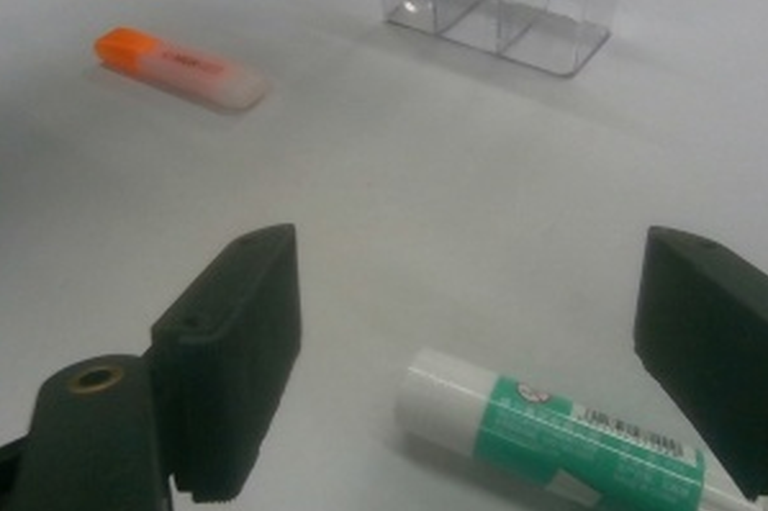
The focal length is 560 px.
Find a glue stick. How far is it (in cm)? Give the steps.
Location: (602, 460)
Edge pixels: (564, 497), (596, 413)
Apparent span = sqrt((596 - 564)^2 + (497 - 413)^2) = 90 px
Actual span ≈ 2.3 cm
Distance from the camera = focal length * actual span / apparent span = 560 * 2.3 / 90 = 14.3 cm
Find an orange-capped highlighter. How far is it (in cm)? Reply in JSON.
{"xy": [170, 65], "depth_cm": 30.7}
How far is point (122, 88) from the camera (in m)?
0.32
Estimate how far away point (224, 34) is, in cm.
34.7
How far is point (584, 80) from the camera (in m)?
0.29
